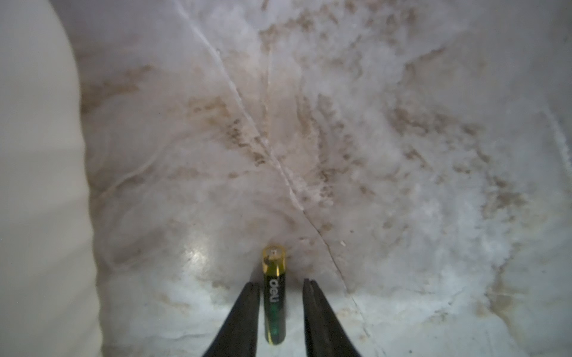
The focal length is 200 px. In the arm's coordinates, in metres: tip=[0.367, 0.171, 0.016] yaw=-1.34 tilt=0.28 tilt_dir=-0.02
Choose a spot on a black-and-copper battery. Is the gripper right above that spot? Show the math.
Black-and-copper battery: at (273, 253)
Spot straight below the gripper: (283, 291)
Error right in the picture ≈ -0.005 m
Error up in the picture ≈ 0.020 m
Picture right, in the arm's axes = (cos(yaw), sin(yaw)) = (cos(-1.34), sin(-1.34)) = (0.229, -0.973)
Picture up, in the arm's axes = (-sin(yaw), cos(yaw)) = (0.973, 0.229)
Move = error right * picture right + error up * picture up = -0.005 * (0.229, -0.973) + 0.020 * (0.973, 0.229) = (0.018, 0.009) m
Goal = tip + move = (0.367, 0.171) + (0.018, 0.009) = (0.385, 0.180) m
Length of the move = sqrt(0.018^2 + 0.009^2) = 0.02012 m
Lined up (within 0.02 m)? 0.02012 >= 0.02, so no
